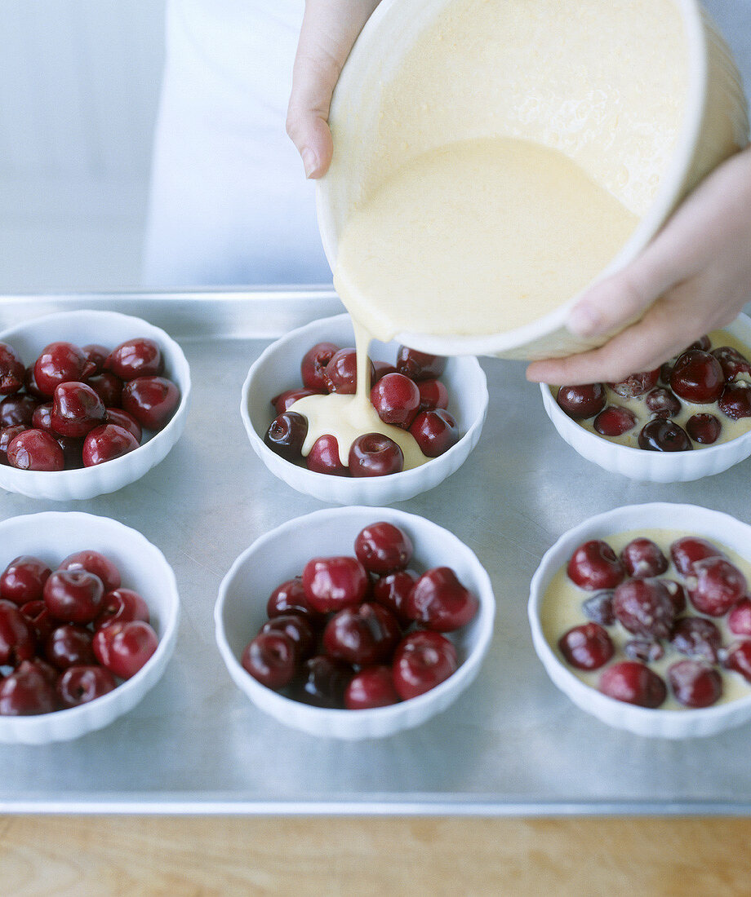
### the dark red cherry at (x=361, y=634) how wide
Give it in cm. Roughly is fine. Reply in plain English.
3 centimetres

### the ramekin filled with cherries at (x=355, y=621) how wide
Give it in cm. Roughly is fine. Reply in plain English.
11 centimetres

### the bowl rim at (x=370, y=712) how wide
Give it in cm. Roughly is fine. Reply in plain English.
11 centimetres

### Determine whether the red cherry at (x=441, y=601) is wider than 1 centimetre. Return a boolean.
true

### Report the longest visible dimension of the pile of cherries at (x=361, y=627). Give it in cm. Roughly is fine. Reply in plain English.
About 9 centimetres.

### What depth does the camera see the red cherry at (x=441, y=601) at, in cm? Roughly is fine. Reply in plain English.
Its depth is about 54 centimetres.

